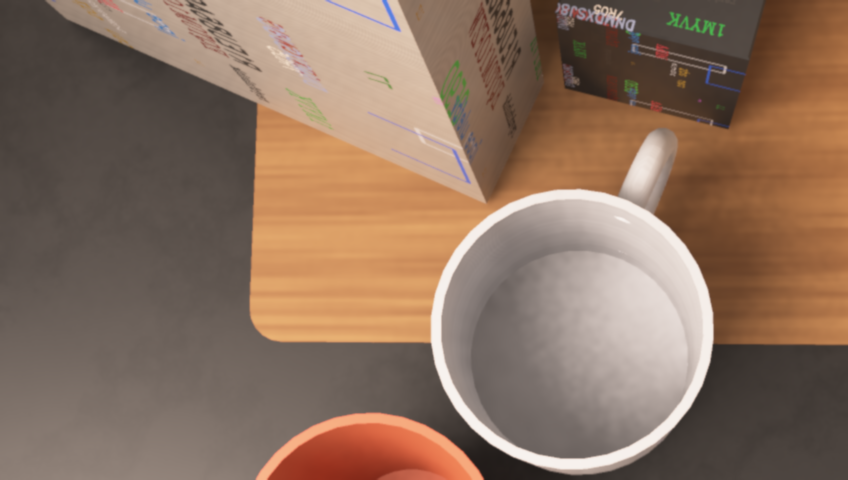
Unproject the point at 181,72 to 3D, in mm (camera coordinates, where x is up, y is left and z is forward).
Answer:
(69, 100, 603)

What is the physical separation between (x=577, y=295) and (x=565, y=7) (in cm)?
12.3

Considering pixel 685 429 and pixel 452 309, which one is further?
pixel 685 429

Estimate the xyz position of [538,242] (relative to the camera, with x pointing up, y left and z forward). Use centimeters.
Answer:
(-0.1, -4.2, 53.3)

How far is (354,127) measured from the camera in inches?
21.37

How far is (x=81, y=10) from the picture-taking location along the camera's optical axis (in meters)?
0.571

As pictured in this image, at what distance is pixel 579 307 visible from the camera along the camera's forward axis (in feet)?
1.838

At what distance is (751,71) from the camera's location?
57.2cm

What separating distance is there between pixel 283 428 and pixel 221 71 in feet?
0.460

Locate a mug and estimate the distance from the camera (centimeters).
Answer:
[576, 323], 55.9 centimeters

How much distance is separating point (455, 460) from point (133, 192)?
20.5 cm

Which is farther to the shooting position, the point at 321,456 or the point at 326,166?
the point at 326,166

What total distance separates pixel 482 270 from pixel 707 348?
0.094 meters

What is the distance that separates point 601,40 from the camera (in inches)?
19.84

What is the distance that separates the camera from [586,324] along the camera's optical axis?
1.833 feet

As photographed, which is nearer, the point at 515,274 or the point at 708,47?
the point at 708,47

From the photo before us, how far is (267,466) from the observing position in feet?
1.527

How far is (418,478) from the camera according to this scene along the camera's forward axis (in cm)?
55.8
